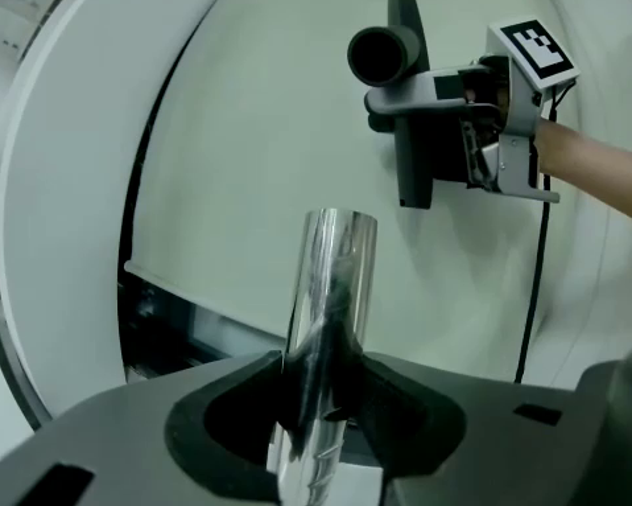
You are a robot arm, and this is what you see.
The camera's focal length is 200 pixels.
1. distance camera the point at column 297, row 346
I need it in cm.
8.2 centimeters.
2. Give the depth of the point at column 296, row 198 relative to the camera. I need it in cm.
22.9 centimeters.
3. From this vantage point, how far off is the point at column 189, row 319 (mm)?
544 millimeters.
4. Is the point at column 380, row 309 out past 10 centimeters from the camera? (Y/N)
Y.
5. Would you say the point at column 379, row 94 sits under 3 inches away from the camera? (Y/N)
N.
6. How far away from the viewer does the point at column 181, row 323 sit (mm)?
542 millimeters.
